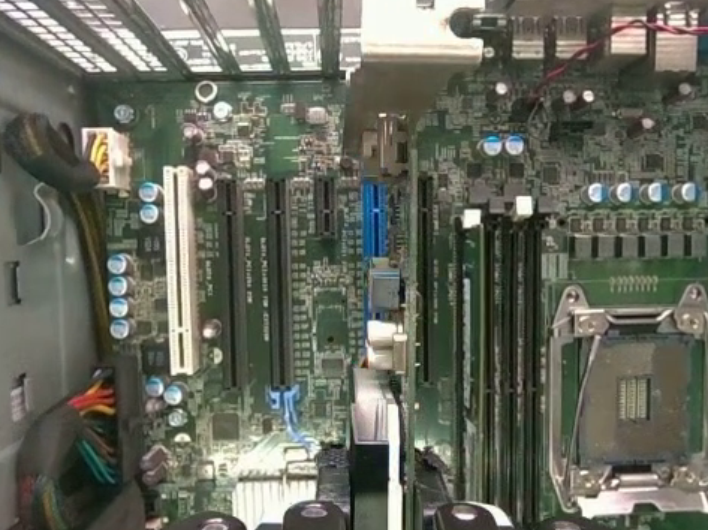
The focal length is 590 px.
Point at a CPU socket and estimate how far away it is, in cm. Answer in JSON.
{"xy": [636, 415], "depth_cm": 26.4}
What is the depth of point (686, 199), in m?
0.251
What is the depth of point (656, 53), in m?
0.226
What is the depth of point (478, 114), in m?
0.254
